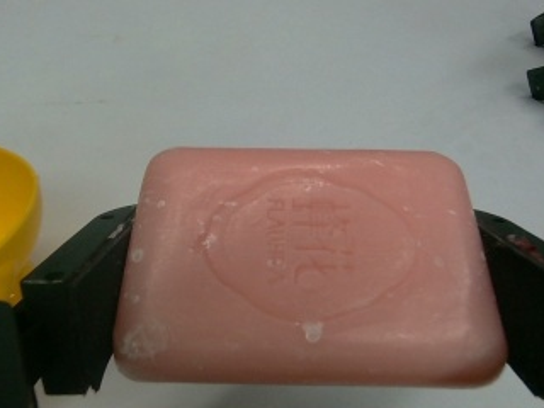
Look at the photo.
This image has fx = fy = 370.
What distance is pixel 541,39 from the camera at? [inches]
11.8 in
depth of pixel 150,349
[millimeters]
66 mm
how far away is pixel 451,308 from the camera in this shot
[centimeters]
7.0 cm
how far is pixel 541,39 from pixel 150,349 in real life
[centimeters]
36.6 cm
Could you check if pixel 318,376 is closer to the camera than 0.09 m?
Yes
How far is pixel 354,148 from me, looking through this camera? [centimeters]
22.0 cm
